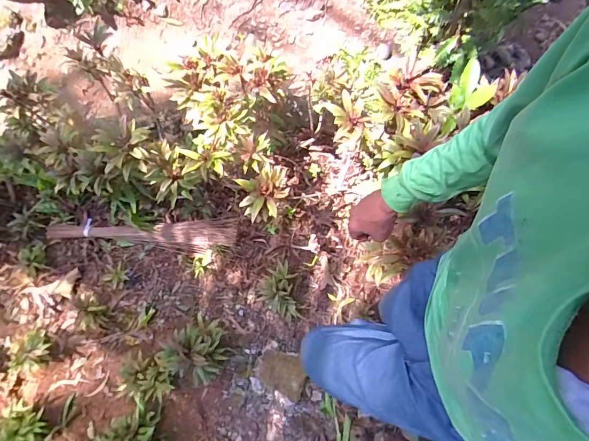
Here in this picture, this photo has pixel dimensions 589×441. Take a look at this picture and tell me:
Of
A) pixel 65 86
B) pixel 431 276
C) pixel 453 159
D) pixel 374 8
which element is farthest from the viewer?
pixel 374 8

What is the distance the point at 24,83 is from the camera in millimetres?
1054

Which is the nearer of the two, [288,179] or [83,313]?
[83,313]

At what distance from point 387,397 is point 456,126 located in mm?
715

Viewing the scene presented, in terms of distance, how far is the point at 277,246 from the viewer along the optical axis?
4.639ft

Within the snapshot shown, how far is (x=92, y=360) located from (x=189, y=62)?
1092 millimetres

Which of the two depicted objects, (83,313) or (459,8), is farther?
(83,313)

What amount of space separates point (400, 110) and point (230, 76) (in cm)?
49.7

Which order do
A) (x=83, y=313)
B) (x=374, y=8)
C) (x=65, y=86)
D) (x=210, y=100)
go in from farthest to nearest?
(x=374, y=8), (x=65, y=86), (x=83, y=313), (x=210, y=100)

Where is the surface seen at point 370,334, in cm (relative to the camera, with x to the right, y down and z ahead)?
(14.8, 21.8, 72.5)

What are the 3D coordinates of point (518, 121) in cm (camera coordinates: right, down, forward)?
(18.5, -8.2, 29.5)

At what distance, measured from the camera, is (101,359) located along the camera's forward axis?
134.0 cm

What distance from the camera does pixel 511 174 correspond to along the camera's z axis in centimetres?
28.1

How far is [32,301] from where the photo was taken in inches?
53.63

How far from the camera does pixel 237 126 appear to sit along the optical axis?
3.322 ft

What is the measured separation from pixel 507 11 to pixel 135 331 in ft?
5.25

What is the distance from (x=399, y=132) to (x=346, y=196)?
0.51 m

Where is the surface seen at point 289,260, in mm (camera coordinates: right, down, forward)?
(-20, 143, 1368)

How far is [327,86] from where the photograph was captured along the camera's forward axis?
1146 mm

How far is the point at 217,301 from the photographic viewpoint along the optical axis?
1.38m

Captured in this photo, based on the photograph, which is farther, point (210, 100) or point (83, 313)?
point (83, 313)

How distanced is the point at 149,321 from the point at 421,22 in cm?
145.8

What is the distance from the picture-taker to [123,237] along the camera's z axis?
1.39 m
